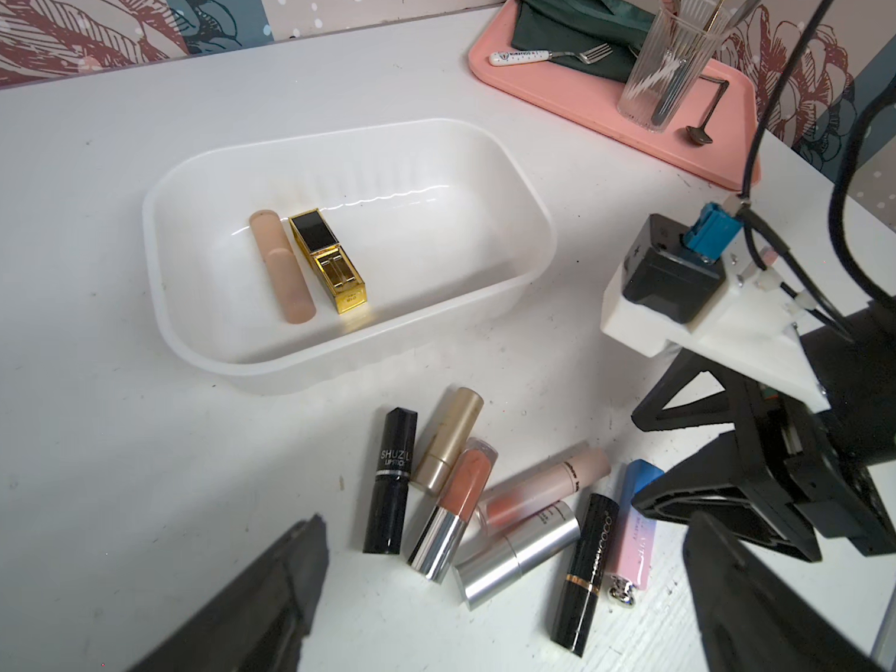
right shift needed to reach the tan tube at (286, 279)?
No.

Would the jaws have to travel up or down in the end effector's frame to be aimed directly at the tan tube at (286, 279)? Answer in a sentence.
You'd move down.

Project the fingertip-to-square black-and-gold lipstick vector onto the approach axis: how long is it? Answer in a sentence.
That'd be 8.3 inches.

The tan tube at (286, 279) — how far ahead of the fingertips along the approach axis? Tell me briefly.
7.7 inches or so.

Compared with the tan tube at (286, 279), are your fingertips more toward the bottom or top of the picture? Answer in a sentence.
The fingertips are nearer the bottom of the picture than the tan tube at (286, 279).

